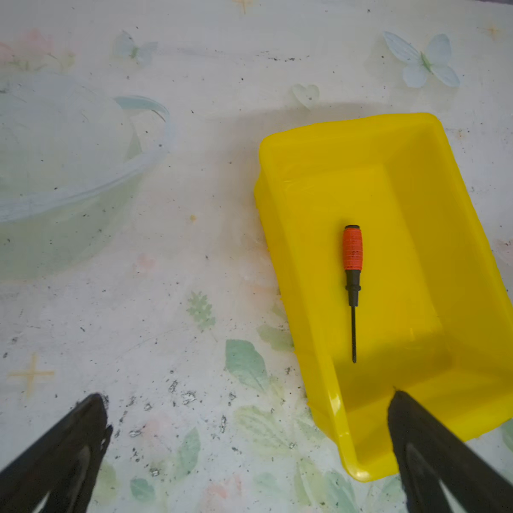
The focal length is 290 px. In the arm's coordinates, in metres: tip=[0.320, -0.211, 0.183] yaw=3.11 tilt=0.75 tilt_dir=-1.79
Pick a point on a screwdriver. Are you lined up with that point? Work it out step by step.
Screwdriver: pixel (352, 236)
Going straight down, the gripper lands at: (215, 364)
Error right in the image ≈ 0.133 m
Error up in the image ≈ 0.113 m
Image right, in the arm's axes = (cos(yaw), sin(yaw)) = (cos(3.11), sin(3.11)) = (-1.000, 0.032)
Image up, in the arm's axes = (-sin(yaw), cos(yaw)) = (-0.032, -1.000)
Move = error right × image right + error up × image up = 0.133 × (-1.000, 0.032) + 0.113 × (-0.032, -1.000) = (-0.137, -0.109) m
Goal = tip + move = (0.320, -0.211) + (-0.137, -0.109) = (0.183, -0.320) m
Distance to move = √((-0.137)² + (-0.109)²) = 0.175 m
Lined up (within 0.02 m)? 0.175 ≥ 0.02, so no
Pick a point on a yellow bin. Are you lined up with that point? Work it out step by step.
Yellow bin: pixel (372, 172)
Going straight down, the gripper lands at: (215, 364)
Error right in the image ≈ 0.173 m
Error up in the image ≈ 0.190 m
Image right, in the arm's axes = (cos(yaw), sin(yaw)) = (cos(3.11), sin(3.11)) = (-1.000, 0.032)
Image up, in the arm's axes = (-sin(yaw), cos(yaw)) = (-0.032, -1.000)
Move = error right × image right + error up × image up = 0.173 × (-1.000, 0.032) + 0.190 × (-0.032, -1.000) = (-0.179, -0.184) m
Goal = tip + move = (0.320, -0.211) + (-0.179, -0.184) = (0.141, -0.395) m
Distance to move = √((-0.179)² + (-0.184)²) = 0.257 m
Lined up (within 0.02 m)? 0.257 ≥ 0.02, so no
